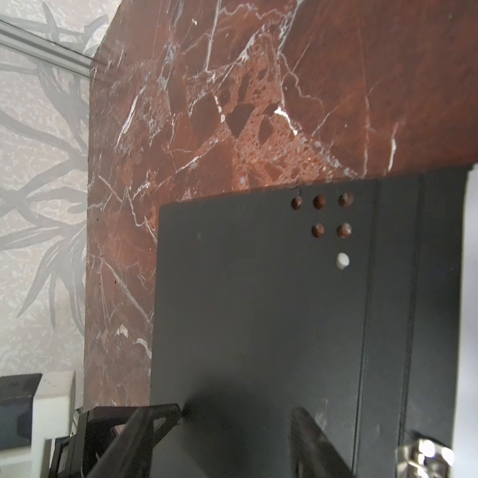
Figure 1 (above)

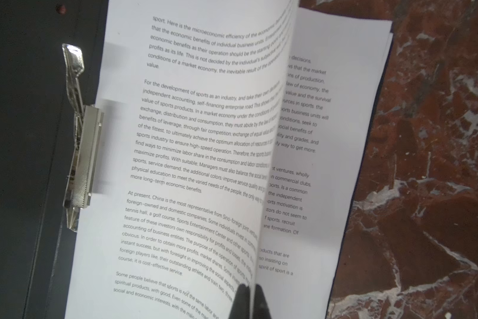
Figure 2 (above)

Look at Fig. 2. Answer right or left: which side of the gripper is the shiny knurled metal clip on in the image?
Left.
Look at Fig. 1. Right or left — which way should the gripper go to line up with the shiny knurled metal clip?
Right.
